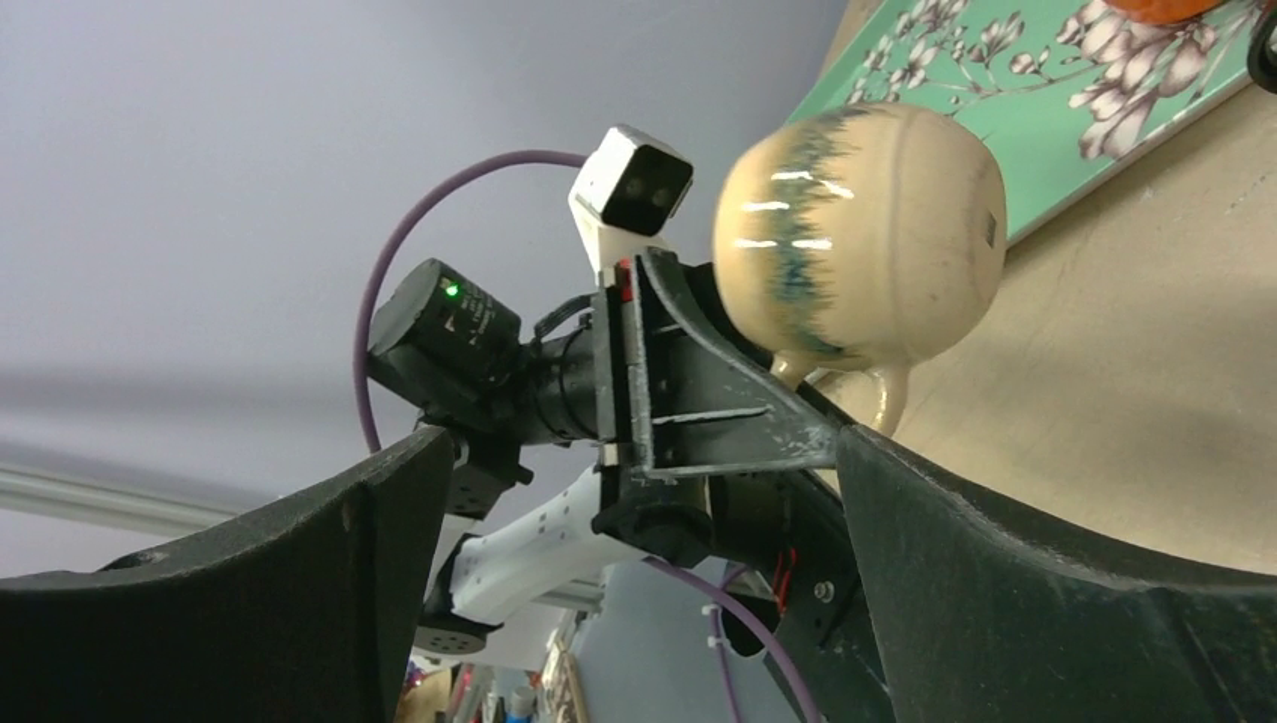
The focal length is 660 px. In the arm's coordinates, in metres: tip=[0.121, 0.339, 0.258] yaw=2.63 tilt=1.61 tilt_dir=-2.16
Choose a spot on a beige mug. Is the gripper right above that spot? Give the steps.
Beige mug: at (862, 202)
Spot straight below the gripper: right of the picture
Offset right in the picture: about 0.038 m, after correcting for the viewing angle (in raw pixels, the point is left of the landing spot)
Offset up in the picture: about 0.084 m
Picture right, in the arm's axes = (cos(yaw), sin(yaw)) = (cos(2.63), sin(2.63)) = (-0.872, 0.490)
Picture up, in the arm's axes = (-sin(yaw), cos(yaw)) = (-0.490, -0.872)
Move = offset right * picture right + offset up * picture up = 0.038 * (-0.872, 0.490) + 0.084 * (-0.490, -0.872) = (-0.074, -0.055) m
Target = tip + move = (0.121, 0.339) + (-0.074, -0.055) = (0.047, 0.284) m
Length of the move = sqrt((-0.074)^2 + (-0.055)^2) = 0.092 m
Lined up (within 0.02 m)? 0.092 >= 0.02, so no
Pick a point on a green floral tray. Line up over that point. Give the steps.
Green floral tray: at (1066, 82)
Spot straight below the gripper: right of the picture
Offset right in the picture: about 0.075 m, after correcting for the viewing angle (in raw pixels, the point is left of the landing spot)
Offset up in the picture: about 0.284 m
Picture right, in the arm's axes = (cos(yaw), sin(yaw)) = (cos(2.63), sin(2.63)) = (-0.872, 0.490)
Picture up, in the arm's axes = (-sin(yaw), cos(yaw)) = (-0.490, -0.872)
Move = offset right * picture right + offset up * picture up = 0.075 * (-0.872, 0.490) + 0.284 * (-0.490, -0.872) = (-0.205, -0.211) m
Target = tip + move = (0.121, 0.339) + (-0.205, -0.211) = (-0.084, 0.128) m
Length of the move = sqrt((-0.205)^2 + (-0.211)^2) = 0.294 m
Already lined up (within 0.02 m)? 0.294 >= 0.02, so no
